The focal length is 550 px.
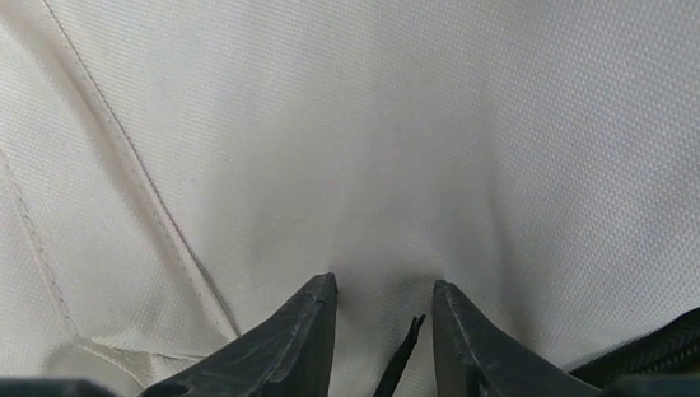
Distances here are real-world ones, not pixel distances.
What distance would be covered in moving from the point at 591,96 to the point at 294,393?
0.083 meters

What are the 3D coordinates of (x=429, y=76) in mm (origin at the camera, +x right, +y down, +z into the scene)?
(19, -29, 132)

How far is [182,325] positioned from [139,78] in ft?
0.217

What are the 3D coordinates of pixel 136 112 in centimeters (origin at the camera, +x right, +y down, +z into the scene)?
(-5.5, -2.2, 14.9)

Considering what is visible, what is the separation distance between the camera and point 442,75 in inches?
5.13

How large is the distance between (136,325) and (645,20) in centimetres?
14.2

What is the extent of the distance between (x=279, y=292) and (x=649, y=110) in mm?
102

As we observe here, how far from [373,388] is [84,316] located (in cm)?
8.1

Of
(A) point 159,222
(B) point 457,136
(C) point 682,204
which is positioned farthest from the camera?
(A) point 159,222

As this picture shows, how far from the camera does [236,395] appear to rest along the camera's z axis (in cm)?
7.4

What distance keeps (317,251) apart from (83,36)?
0.081 metres

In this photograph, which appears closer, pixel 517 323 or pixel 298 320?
pixel 298 320

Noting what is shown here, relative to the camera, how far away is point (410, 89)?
0.135 m

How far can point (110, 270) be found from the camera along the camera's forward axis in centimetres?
15.1

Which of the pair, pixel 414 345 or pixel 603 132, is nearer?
pixel 603 132

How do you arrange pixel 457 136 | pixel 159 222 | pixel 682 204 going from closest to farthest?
pixel 682 204
pixel 457 136
pixel 159 222

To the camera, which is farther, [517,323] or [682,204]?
[517,323]

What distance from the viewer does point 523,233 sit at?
12.7cm

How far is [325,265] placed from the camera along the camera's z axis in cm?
15.1

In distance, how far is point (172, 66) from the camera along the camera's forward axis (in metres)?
0.146

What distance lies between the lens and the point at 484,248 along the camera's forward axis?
5.29 inches

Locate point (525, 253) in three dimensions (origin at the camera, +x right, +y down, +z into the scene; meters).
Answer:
(0.042, 0.013, 0.128)

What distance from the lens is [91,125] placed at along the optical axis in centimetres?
15.0
